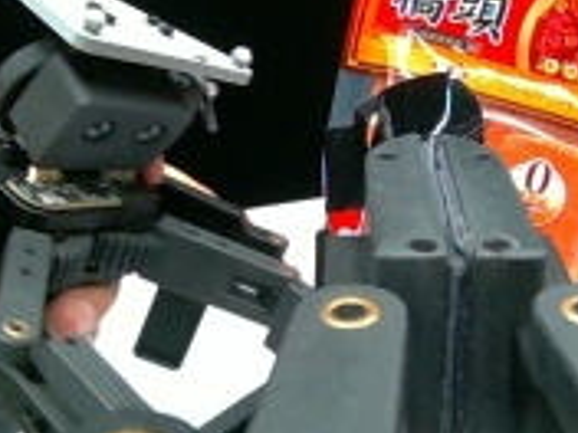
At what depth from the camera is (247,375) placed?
422mm

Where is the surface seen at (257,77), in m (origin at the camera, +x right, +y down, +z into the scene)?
(-0.055, -0.259, 1.320)

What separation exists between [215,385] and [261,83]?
0.98m

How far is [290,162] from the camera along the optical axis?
56.13 inches

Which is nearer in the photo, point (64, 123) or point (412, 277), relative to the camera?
point (412, 277)

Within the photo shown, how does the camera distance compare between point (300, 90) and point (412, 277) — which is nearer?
point (412, 277)

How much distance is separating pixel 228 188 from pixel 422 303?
1.31 meters

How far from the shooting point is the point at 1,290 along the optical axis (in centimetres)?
17.8

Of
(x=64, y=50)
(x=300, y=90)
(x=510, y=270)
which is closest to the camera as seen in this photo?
(x=510, y=270)

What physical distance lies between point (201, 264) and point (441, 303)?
15.3cm

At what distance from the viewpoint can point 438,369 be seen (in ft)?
0.27

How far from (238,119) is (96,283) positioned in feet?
3.70

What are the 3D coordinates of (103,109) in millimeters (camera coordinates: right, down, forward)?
(-50, -30, 200)

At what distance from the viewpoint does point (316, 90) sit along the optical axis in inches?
54.67

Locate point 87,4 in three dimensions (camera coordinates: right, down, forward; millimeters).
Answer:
(-54, -57, 195)

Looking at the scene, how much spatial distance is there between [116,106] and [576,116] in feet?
0.91

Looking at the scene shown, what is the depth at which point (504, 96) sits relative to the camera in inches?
15.37

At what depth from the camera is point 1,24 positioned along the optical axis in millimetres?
1094

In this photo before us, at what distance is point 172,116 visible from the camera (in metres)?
0.22

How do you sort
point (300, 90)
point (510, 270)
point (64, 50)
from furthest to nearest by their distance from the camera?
point (300, 90) → point (64, 50) → point (510, 270)

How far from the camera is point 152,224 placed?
0.23 meters

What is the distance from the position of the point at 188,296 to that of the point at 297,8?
3.752 feet

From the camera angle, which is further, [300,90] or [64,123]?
[300,90]
